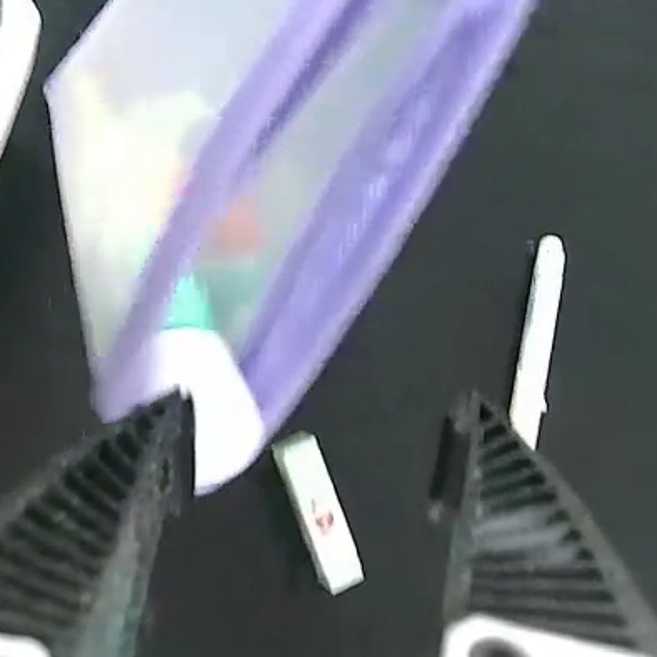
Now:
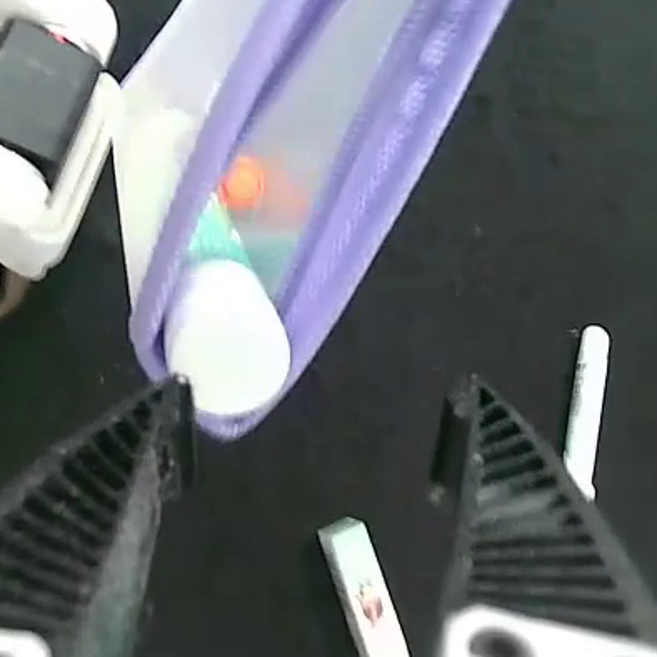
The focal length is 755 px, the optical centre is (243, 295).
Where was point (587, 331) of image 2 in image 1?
[543, 243]
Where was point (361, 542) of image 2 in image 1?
[312, 455]
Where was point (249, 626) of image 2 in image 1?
[205, 536]
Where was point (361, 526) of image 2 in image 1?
[312, 439]
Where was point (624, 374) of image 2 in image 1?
[579, 287]
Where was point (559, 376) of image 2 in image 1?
[513, 290]
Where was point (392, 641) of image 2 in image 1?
[343, 549]
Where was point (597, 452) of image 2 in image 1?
[549, 364]
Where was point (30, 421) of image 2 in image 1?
out of view
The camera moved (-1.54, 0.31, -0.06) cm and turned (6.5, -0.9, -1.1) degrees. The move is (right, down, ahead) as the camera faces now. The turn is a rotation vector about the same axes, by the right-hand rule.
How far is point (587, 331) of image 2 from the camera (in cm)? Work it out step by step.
Same point in image 1: (543, 243)
Lens distortion: small
Corrected for the turn = (543, 243) rotated by (-6.5, 0.9, 1.1) degrees = (557, 335)
Parallax in x = 557 − 587 = -30 px
Pixels from centre = 557 − 243 = 314 px
Depth = (focal length × move right − pixels from centre × move ahead) / parallax = (755 × (-1.54) − 314 × (-0.06)) / (-30) = (-1162.7 − (-18.84)) / (-30) = -1143.86 / (-30) = 38.1 cm
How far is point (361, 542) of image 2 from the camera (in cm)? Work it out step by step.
Same point in image 1: (312, 455)
Lens distortion: small
Corrected for the turn = (312, 455) rotated by (-6.5, 0.9, 1.1) degrees = (322, 549)
Parallax in x = 322 − 361 = -39 px
Pixels from centre = 322 − 243 = 79 px
Depth = (focal length × move right − pixels from centre × move ahead) / parallax = (755 × (-1.54) − 79 × (-0.06)) / (-39) = (-1162.7 − (-4.74)) / (-39) = -1157.96 / (-39) = 29.7 cm
